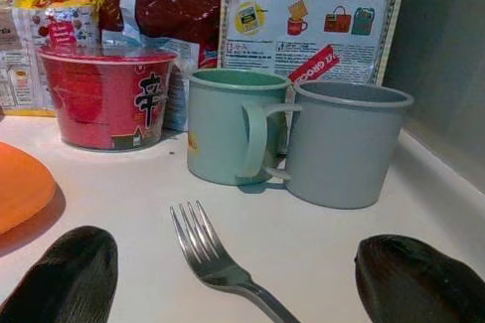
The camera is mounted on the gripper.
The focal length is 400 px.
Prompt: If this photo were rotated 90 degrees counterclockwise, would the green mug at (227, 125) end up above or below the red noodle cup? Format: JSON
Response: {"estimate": "above"}

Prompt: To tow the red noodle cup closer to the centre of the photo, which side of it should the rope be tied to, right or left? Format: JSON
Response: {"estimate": "right"}

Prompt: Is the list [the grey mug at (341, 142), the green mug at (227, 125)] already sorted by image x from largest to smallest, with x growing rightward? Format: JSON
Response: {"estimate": "yes"}

